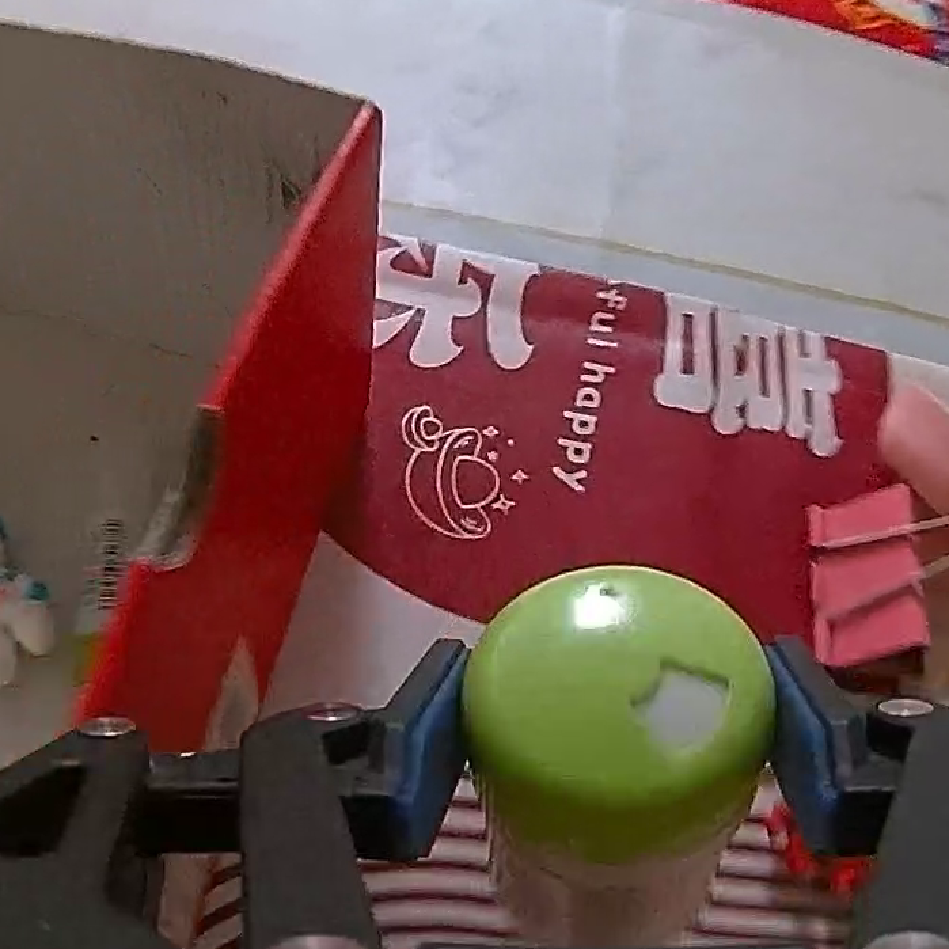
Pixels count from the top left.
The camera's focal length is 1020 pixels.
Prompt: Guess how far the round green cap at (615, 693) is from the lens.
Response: 0.13 meters.

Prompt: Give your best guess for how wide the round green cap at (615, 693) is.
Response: That'd be about 0.04 meters.

